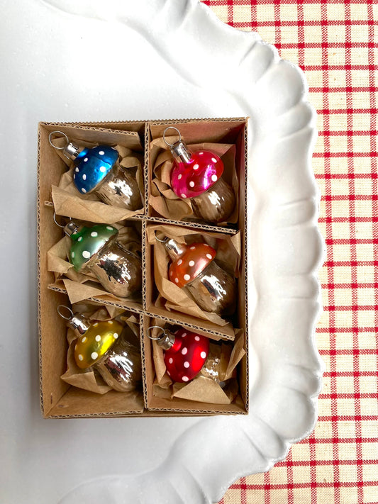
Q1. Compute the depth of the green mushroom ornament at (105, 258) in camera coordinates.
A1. Roughly 13.9 inches from the viewpoint.

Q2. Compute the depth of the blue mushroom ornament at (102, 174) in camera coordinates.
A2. Roughly 13.7 inches from the viewpoint.

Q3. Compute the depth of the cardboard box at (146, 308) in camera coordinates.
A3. Roughly 13.6 inches from the viewpoint.

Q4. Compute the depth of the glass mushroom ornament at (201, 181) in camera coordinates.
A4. Roughly 13.6 inches from the viewpoint.

